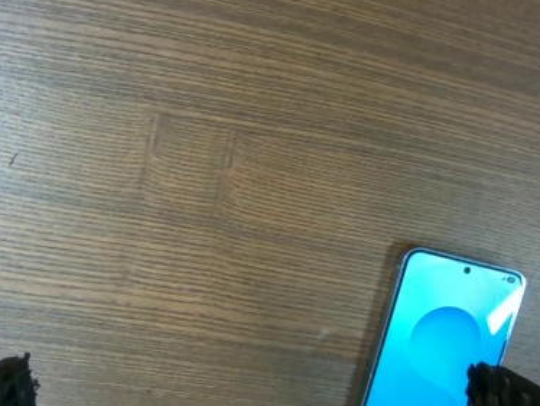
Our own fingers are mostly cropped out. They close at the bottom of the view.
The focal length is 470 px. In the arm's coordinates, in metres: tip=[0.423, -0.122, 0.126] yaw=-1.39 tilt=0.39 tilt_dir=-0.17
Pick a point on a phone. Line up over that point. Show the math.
Phone: at (456, 299)
Spot straight below the gripper: (217, 264)
Offset right in the image ≈ 0.127 m
Offset up in the image ≈ -0.019 m
Image right, in the arm's axes = (cos(yaw), sin(yaw)) = (cos(-1.39), sin(-1.39)) = (0.180, -0.984)
Image up, in the arm's axes = (-sin(yaw), cos(yaw)) = (0.984, 0.180)
Move = offset right * image right + offset up * image up = 0.127 * (0.180, -0.984) + (-0.019) * (0.984, 0.180) = (0.004, -0.128) m
Goal = tip + move = (0.423, -0.122) + (0.004, -0.128) = (0.427, -0.250) m
Length of the move = sqrt(0.004^2 + (-0.128)^2) = 0.128 m
Lined up before moving (within 0.02 m)? 0.128 >= 0.02, so no
